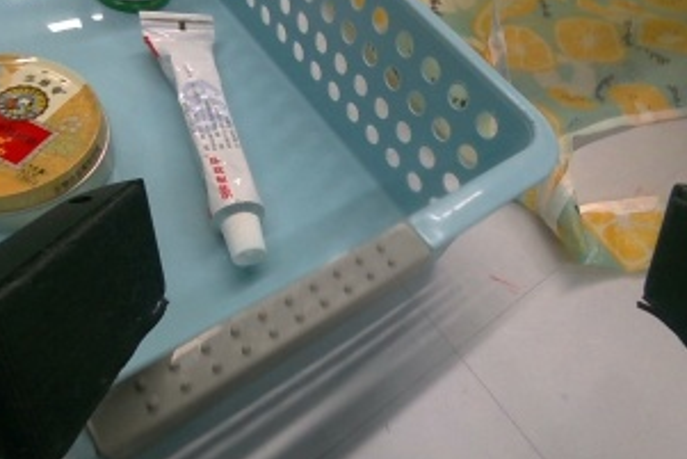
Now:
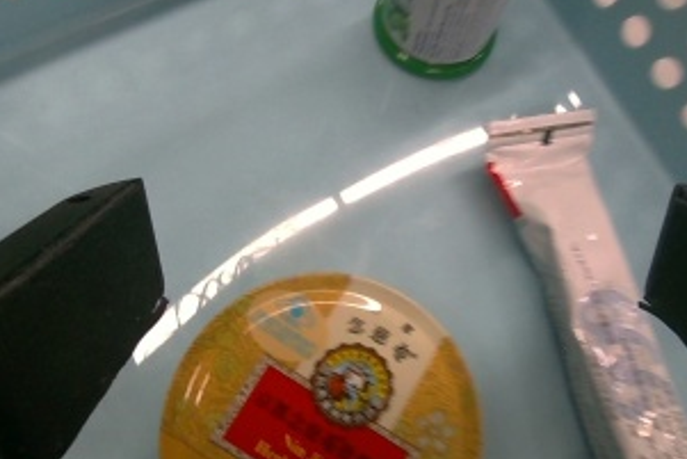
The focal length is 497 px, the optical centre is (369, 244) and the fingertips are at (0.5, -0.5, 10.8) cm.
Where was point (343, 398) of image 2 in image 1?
[14, 108]
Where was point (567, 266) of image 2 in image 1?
[177, 72]
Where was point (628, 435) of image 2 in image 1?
[199, 138]
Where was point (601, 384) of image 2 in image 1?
[189, 119]
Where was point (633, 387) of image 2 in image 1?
[208, 119]
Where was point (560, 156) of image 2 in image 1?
[190, 36]
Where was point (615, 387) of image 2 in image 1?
[196, 119]
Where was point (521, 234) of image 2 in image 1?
[162, 68]
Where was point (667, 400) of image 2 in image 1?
[226, 125]
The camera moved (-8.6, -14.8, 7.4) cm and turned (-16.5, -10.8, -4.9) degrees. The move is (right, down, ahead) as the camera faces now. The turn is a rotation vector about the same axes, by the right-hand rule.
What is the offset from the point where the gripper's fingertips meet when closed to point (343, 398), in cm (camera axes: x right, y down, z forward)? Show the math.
In image 1: (14, 108)
Lens distortion: small
With the camera's turn undone = (14, 108) rotated by (16.5, 10.8, 4.9) degrees = (123, -66)
Shift in y = -66 − 398 = -464 px
Pixels from centre = -66 − 244 = -310 px
Depth = (focal length × move down − pixels from centre × move ahead) ÷ shift = (497 × (-14.8) − (-310) × 7.4) ÷ (-464) = (-7355.6 − (-2294)) ÷ (-464) = -5061.6 ÷ (-464) = 10.9 cm
Right of the camera = (x − centre x) × depth ÷ focal length = (343 − 369) × 10.9 ÷ 497 = -0.6 cm
Down from the camera = (y − centre y) × depth ÷ focal length = (398 − 244) × 10.9 ÷ 497 = 3.4 cm
Offset = (right, down, depth) − fingertips = (-0.6, 3.4, 10.9) − (0.5, -0.5, 10.8) = (-1.1, 3.9, 0.1) cm
Between the fingers? no
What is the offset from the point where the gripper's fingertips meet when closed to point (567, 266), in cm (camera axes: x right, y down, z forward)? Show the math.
In image 1: (177, 72)
Lens distortion: small
With the camera's turn undone = (177, 72) rotated by (16.5, 10.8, 4.9) degrees = (280, -110)
Shift in y = -110 − 266 = -376 px
Pixels from centre = -110 − 244 = -354 px
Depth = (focal length × move down − pixels from centre × move ahead) ÷ shift = (497 × (-14.8) − (-354) × 7.4) ÷ (-376) = (-7355.6 − (-2619.6)) ÷ (-376) = -4736 ÷ (-376) = 12.6 cm
Right of the camera = (x − centre x) × depth ÷ focal length = (567 − 369) × 12.6 ÷ 497 = 5.0 cm
Down from the camera = (y − centre y) × depth ÷ focal length = (266 − 244) × 12.6 ÷ 497 = 0.6 cm
Offset = (right, down, depth) − fingertips = (5.0, 0.6, 12.6) − (0.5, -0.5, 10.8) = (4.5, 1.1, 1.8) cm
Between the fingers? maybe
